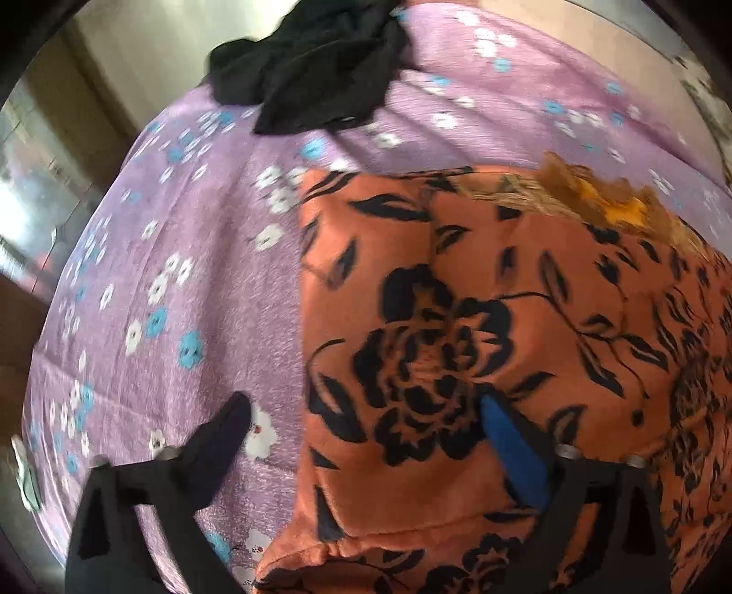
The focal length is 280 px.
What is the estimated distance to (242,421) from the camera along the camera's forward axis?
0.093 meters

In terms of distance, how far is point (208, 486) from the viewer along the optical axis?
6.5cm

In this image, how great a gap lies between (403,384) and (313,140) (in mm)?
213

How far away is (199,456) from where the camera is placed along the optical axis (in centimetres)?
6.5

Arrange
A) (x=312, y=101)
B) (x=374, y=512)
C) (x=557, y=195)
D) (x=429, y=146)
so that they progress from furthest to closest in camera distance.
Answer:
(x=312, y=101) > (x=429, y=146) > (x=557, y=195) > (x=374, y=512)

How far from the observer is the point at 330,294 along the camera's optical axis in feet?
0.347

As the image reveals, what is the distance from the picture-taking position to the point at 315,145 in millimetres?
202

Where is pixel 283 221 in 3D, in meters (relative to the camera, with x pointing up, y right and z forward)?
(0.060, -0.052, 0.169)

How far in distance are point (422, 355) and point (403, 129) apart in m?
0.197

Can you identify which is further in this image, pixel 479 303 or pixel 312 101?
pixel 312 101

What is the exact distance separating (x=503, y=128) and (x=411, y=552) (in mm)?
303

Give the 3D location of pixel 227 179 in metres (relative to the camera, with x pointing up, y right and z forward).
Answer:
(0.118, -0.120, 0.203)

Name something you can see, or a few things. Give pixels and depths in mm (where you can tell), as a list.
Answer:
- black garment [311, 68]
- purple flowered bedsheet [182, 283]: 162 mm

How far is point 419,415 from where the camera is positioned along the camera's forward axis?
0.096 metres

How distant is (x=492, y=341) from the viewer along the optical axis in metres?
0.108

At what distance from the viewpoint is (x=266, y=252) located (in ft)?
0.528

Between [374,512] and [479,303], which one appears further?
[479,303]

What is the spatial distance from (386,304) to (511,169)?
148 millimetres
